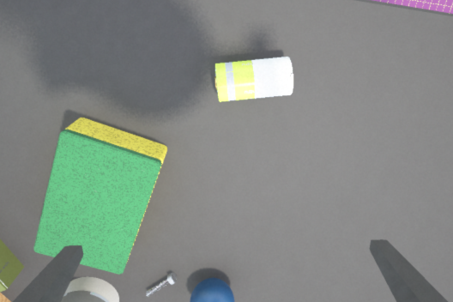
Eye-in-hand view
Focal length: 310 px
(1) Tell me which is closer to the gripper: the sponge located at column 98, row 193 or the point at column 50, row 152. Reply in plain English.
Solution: Between the sponge located at column 98, row 193 and the point at column 50, row 152, the closer to the fingers is the sponge located at column 98, row 193.
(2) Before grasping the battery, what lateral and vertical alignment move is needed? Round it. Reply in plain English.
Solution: The in-plane displacement between the gripper axis and the battery amounts to 2 centimetres right and 4 centimetres up.
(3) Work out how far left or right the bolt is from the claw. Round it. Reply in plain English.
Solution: Seen from the wrist camera, the bolt is offset from the fingertips by 6 centimetres left.
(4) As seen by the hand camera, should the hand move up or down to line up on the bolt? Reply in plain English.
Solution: For the fingers to point right at the bolt, the wrist-cam view says move down.
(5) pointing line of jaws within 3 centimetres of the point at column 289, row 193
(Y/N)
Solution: N
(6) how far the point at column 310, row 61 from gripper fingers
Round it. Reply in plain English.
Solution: The point at column 310, row 61 is located 16 centimetres from the end effector's fingertips.
